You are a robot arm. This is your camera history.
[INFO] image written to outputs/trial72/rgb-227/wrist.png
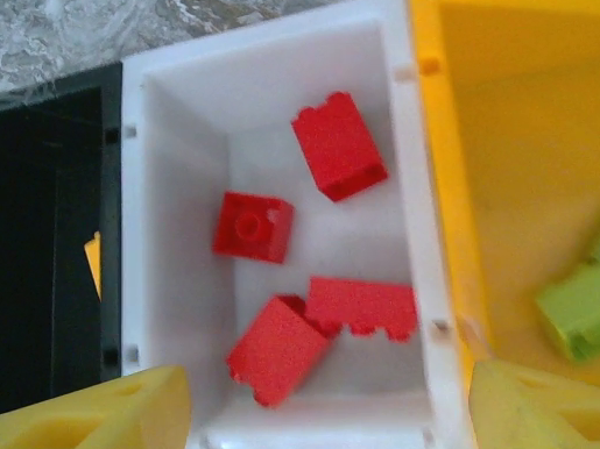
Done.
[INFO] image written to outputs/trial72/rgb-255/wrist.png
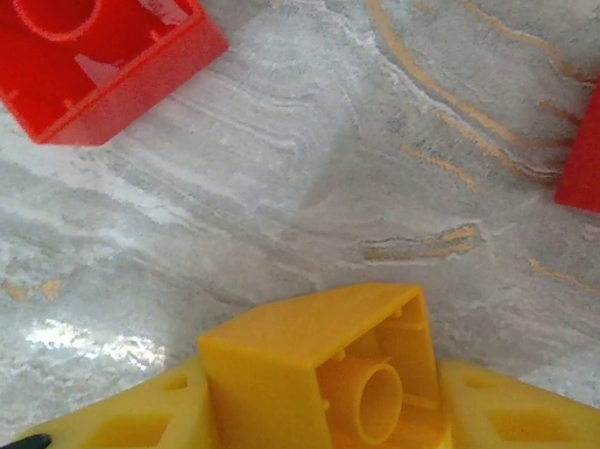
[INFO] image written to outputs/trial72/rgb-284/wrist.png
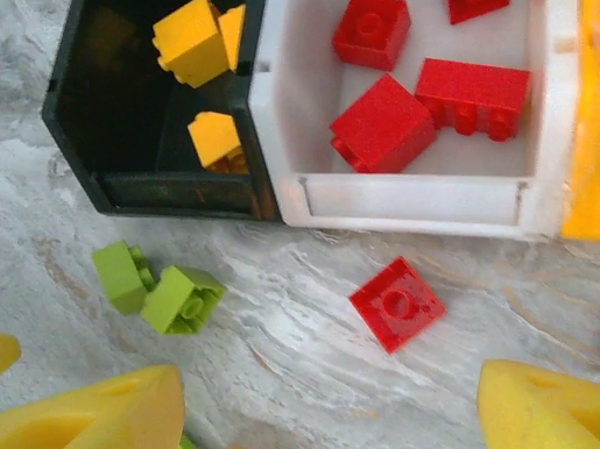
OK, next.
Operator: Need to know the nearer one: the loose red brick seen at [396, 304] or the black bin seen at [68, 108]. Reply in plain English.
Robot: For the loose red brick seen at [396, 304] versus the black bin seen at [68, 108], closer to the camera is the loose red brick.
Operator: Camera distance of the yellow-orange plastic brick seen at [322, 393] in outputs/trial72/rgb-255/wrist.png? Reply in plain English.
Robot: Measured from the camera, the yellow-orange plastic brick seen at [322, 393] in outputs/trial72/rgb-255/wrist.png is 7.2 centimetres away.
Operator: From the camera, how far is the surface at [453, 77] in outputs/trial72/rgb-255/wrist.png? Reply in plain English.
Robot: The distance between the camera and the surface at [453, 77] in outputs/trial72/rgb-255/wrist.png comes out to 8.6 centimetres.
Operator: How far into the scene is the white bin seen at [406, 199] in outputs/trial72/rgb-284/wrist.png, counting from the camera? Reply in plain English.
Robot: The distance between the lens and the white bin seen at [406, 199] in outputs/trial72/rgb-284/wrist.png is 19.3 centimetres.
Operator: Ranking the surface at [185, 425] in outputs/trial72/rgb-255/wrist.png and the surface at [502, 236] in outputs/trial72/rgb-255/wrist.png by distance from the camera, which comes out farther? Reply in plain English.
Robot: Of the surface at [185, 425] in outputs/trial72/rgb-255/wrist.png and the surface at [502, 236] in outputs/trial72/rgb-255/wrist.png, the one with the larger depth is the surface at [502, 236] in outputs/trial72/rgb-255/wrist.png.
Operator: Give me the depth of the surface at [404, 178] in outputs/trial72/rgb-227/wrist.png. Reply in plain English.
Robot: By my estimate, the surface at [404, 178] in outputs/trial72/rgb-227/wrist.png is 15.1 centimetres from the camera.
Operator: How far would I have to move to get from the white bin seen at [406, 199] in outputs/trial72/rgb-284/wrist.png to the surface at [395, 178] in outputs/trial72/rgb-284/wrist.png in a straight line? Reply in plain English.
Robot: The real-world distance between the white bin seen at [406, 199] in outputs/trial72/rgb-284/wrist.png and the surface at [395, 178] in outputs/trial72/rgb-284/wrist.png is approximately 1.0 centimetres.
